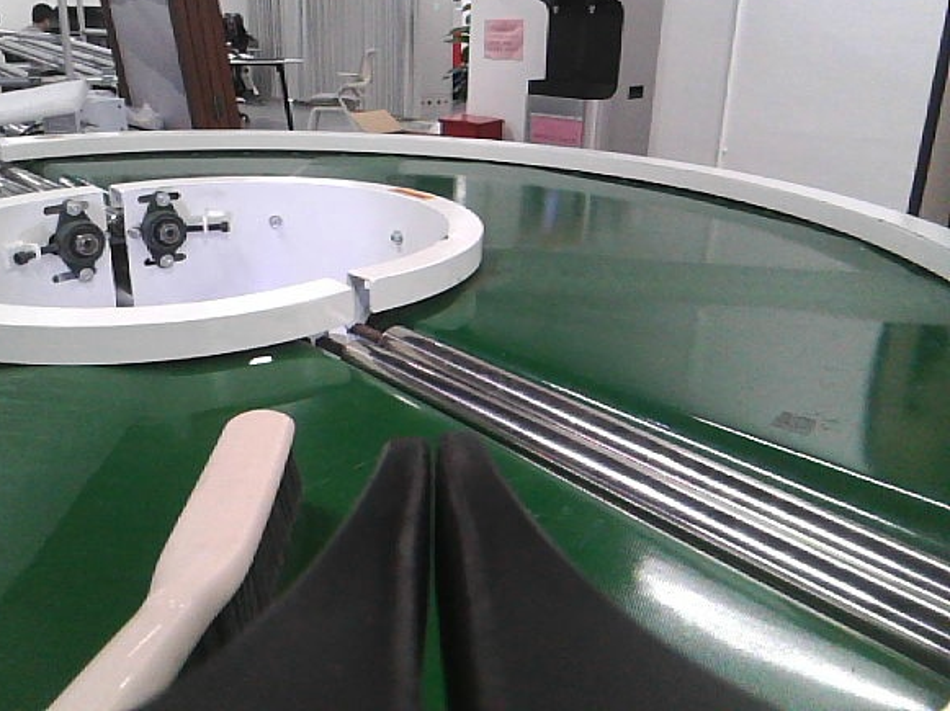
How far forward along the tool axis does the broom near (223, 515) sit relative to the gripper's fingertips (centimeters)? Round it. Ignoring sideways offset, the broom near (223, 515) is ahead of the fingertips along the approach axis by 17 centimeters.
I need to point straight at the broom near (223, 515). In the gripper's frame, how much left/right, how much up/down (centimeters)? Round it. The sideways and vertical offset from the gripper's axis to the broom near (223, 515) is 8 centimeters left and 13 centimeters down.
